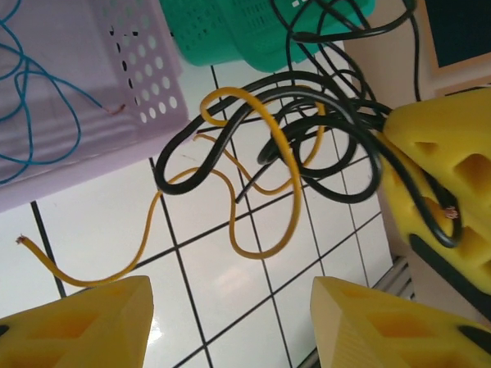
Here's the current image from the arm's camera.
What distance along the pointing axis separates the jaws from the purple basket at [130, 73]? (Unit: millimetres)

198 mm.

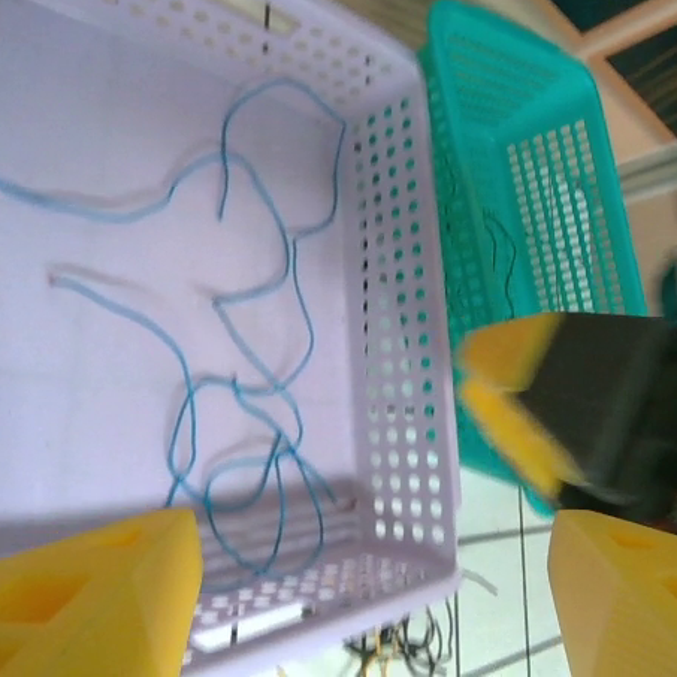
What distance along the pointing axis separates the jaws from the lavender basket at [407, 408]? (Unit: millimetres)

244 mm.

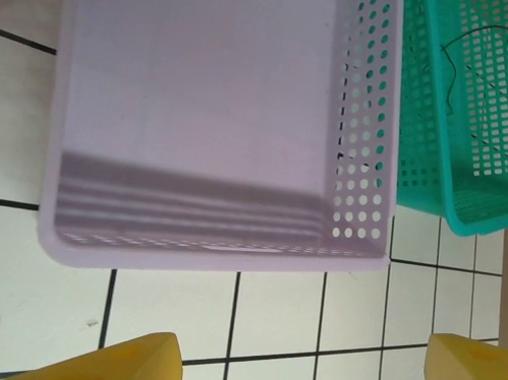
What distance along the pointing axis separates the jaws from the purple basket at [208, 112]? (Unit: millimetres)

251 mm.

